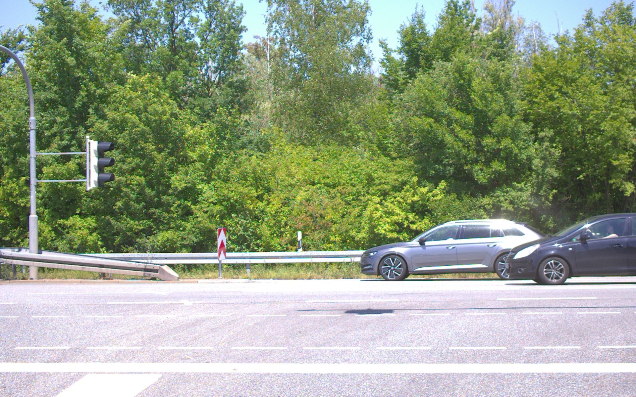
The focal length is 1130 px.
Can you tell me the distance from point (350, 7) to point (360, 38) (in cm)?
140

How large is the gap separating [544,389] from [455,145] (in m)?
25.4

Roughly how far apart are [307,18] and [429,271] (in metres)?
19.4

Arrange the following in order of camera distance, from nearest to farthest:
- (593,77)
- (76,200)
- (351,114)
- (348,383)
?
(348,383), (593,77), (76,200), (351,114)

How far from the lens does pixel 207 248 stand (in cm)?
3868

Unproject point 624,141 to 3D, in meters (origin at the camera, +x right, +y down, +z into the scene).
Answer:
(9.00, -1.55, 33.08)

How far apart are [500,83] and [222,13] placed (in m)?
13.8

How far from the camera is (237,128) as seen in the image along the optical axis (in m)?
39.8

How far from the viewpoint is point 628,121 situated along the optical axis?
31.7m

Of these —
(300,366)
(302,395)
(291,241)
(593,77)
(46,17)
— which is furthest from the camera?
(46,17)

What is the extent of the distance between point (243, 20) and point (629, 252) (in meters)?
20.6

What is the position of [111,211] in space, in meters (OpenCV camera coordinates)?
(-6.79, 0.56, 37.72)

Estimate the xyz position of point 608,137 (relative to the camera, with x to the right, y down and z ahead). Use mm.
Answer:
(8261, -1614, 32037)

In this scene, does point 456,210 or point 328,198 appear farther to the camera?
point 328,198

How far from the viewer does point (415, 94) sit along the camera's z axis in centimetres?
3505

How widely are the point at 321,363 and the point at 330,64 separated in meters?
34.5

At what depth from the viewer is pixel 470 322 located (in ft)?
43.5

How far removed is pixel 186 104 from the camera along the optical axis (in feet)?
126

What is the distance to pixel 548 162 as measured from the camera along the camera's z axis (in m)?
31.1

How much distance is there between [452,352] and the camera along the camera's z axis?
34.3 feet

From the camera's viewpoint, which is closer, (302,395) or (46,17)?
(302,395)

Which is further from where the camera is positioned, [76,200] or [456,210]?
[76,200]

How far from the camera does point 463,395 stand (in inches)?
320
